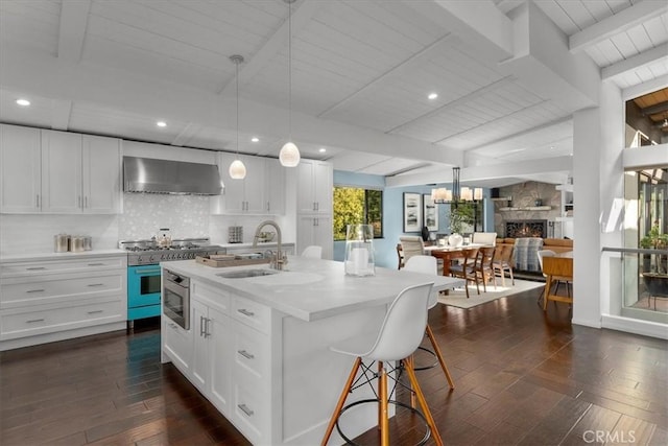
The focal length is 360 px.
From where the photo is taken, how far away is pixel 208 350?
2.42 meters

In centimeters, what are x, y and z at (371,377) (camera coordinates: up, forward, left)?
(-98, 228, -24)

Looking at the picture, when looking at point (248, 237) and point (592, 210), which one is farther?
point (248, 237)

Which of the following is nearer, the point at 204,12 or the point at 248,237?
the point at 204,12

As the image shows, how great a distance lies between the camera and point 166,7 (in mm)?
2496

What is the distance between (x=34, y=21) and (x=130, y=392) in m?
2.74

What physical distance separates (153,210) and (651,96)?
22.4 ft

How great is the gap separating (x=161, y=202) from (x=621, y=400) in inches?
213

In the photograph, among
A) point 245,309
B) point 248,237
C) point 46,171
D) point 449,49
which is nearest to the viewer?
point 245,309

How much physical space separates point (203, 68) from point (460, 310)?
4344 mm

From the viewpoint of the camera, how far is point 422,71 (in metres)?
3.67

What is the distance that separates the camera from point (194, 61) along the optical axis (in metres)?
3.14

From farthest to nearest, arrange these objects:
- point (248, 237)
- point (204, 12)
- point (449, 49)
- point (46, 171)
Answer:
1. point (248, 237)
2. point (46, 171)
3. point (449, 49)
4. point (204, 12)

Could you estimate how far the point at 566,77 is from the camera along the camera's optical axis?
338 centimetres

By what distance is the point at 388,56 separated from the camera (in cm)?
332

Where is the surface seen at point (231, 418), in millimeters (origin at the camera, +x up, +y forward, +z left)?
(-1176, 2156, 620)

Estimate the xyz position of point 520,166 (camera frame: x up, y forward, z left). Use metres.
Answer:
(1.03, 6.55, -3.41)

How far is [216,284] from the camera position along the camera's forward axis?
223 centimetres

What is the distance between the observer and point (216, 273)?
258 cm

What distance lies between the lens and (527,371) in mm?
3018

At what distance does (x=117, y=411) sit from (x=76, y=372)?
0.96m

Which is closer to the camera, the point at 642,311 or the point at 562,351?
the point at 562,351

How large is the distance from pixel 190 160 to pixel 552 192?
11.2 metres
